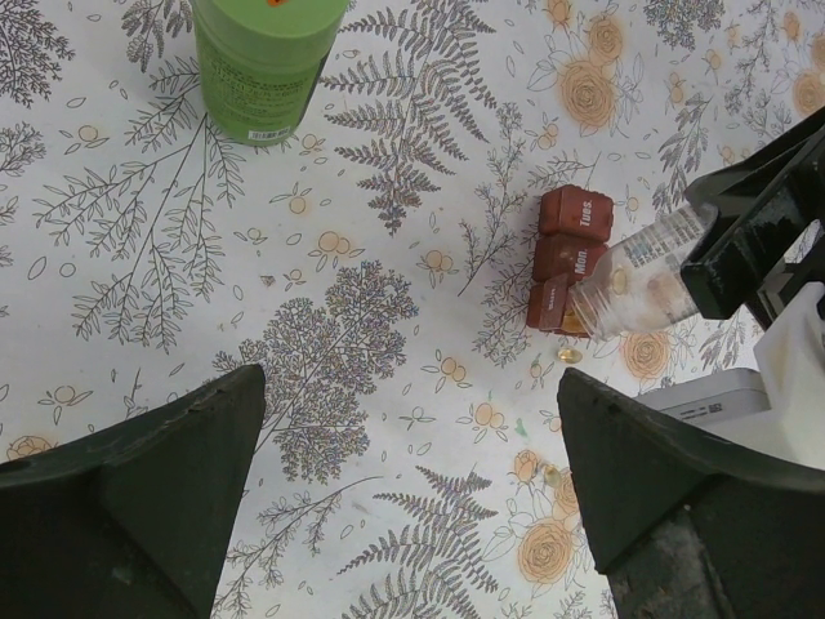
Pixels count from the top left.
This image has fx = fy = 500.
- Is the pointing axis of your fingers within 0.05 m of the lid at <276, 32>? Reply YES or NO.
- NO
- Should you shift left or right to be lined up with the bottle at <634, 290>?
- right
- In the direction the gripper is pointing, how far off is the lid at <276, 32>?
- 0.081 m
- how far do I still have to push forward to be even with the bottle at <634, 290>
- 0.087 m
